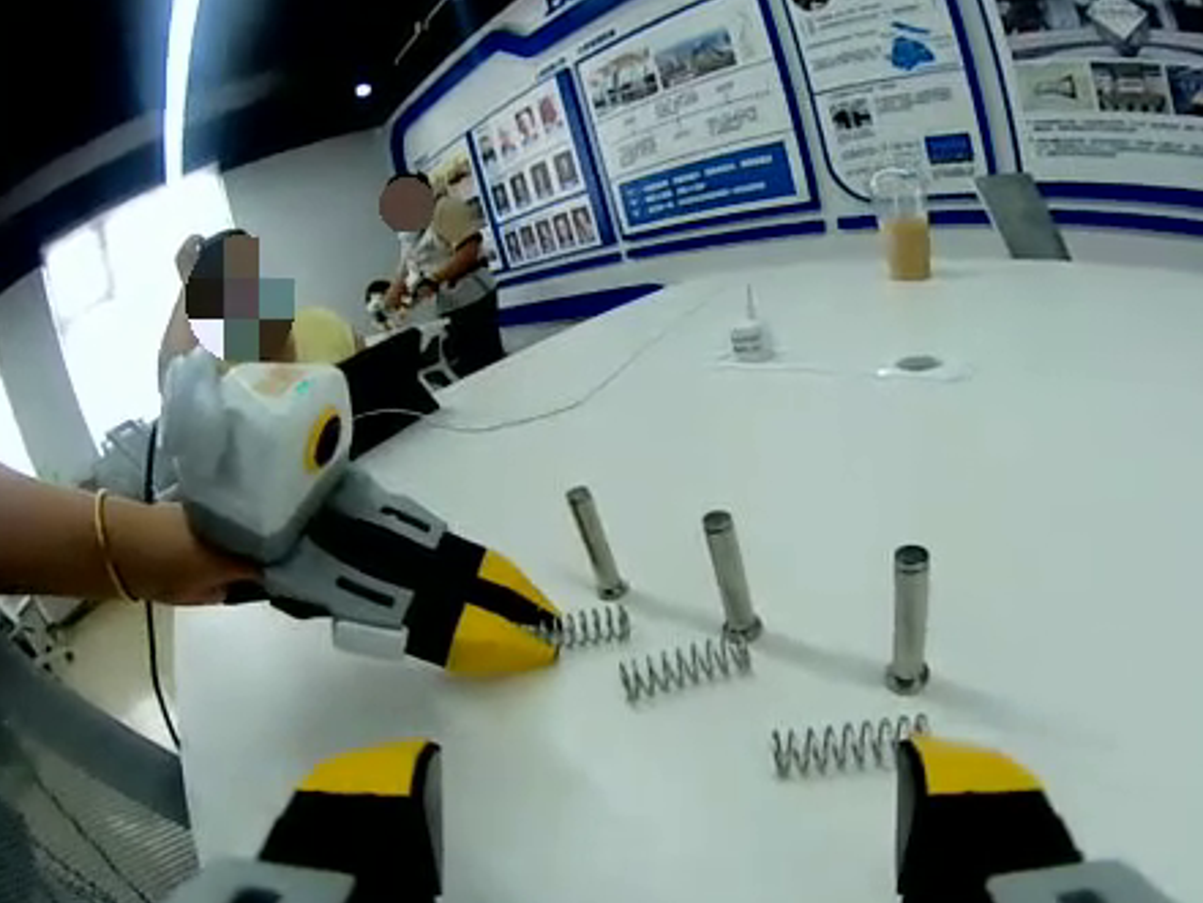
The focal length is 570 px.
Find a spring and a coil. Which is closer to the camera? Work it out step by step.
Spring: at (696, 664), depth ≈ 22.4 cm
Coil: at (604, 623), depth ≈ 26.2 cm
Compare the depths: 22.4 < 26.2
Closer: spring
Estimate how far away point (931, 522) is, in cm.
27.0
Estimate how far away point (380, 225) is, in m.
4.110
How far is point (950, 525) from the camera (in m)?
0.264
